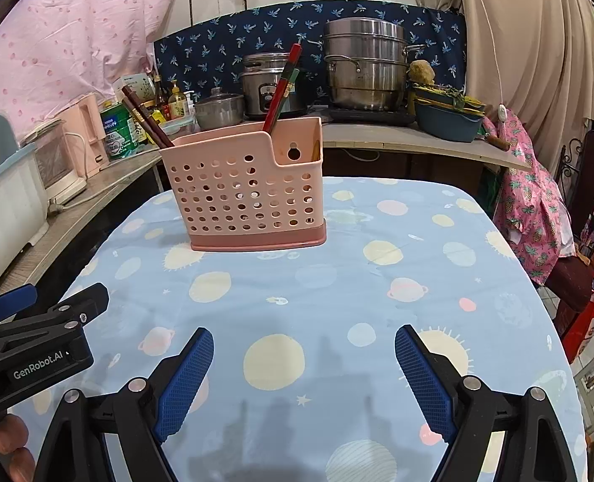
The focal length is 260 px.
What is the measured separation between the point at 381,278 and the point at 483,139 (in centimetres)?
83.5

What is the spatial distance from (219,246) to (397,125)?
70.5 centimetres

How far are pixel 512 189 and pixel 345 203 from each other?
2.229 ft

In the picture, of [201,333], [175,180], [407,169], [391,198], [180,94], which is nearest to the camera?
[201,333]

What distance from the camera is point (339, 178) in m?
0.477

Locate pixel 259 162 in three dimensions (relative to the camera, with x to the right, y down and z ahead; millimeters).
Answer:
(-39, -81, 259)

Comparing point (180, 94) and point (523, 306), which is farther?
point (180, 94)

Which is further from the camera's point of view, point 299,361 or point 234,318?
point 234,318

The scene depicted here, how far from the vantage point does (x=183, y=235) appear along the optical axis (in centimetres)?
36.7

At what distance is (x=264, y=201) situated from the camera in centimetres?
28.6

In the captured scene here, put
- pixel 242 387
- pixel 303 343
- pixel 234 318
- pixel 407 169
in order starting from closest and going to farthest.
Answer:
pixel 242 387
pixel 303 343
pixel 234 318
pixel 407 169

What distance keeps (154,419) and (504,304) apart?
1.012 feet

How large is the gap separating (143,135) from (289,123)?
871mm

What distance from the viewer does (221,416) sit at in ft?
0.526

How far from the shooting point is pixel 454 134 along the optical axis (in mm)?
616

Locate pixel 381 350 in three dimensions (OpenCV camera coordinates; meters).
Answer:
(0.071, 0.091, 0.195)

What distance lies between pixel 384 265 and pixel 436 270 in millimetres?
62

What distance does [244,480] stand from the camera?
11.8 centimetres

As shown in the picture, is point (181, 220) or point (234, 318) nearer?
point (234, 318)

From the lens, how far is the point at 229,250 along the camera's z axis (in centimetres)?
32.5

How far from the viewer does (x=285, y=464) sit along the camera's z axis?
12.9cm

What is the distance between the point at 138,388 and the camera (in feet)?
0.207

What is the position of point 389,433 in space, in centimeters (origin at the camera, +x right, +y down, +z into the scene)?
(6.5, 13.5, 13.8)
